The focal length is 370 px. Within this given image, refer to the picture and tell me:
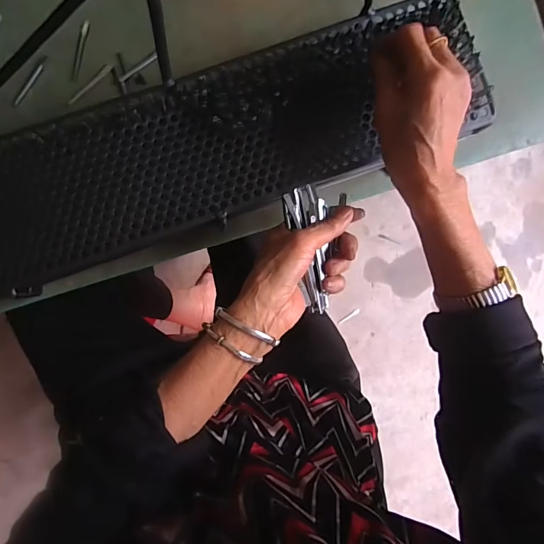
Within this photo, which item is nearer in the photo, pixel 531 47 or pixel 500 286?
pixel 500 286

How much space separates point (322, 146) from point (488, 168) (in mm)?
1014

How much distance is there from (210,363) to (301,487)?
0.388 ft

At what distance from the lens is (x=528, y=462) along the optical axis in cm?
27.4

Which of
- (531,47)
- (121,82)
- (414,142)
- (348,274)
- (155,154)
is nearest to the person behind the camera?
(414,142)

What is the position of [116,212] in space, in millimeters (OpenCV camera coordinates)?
(-154, -58, 349)

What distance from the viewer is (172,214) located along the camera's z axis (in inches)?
14.07

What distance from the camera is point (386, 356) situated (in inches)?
43.68

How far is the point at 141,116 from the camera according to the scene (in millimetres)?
353

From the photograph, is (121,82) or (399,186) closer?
(399,186)

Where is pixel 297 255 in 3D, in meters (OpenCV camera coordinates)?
(0.018, -0.013, 0.310)

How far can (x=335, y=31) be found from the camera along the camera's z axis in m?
0.38

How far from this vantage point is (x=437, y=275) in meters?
0.36

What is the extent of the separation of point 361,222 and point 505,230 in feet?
1.42

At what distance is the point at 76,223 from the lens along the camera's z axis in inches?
13.66

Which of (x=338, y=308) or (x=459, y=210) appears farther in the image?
(x=338, y=308)

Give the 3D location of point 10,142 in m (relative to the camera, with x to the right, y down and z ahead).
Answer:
(-0.256, -0.126, 0.336)

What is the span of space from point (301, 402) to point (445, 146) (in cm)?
27.9

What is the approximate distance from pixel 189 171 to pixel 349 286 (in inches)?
31.43

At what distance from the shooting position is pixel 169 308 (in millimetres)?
719

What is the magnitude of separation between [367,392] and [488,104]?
0.88 meters

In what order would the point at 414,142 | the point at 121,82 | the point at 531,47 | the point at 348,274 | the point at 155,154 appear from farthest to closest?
the point at 348,274 → the point at 531,47 → the point at 121,82 → the point at 155,154 → the point at 414,142

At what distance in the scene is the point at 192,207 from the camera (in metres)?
0.36
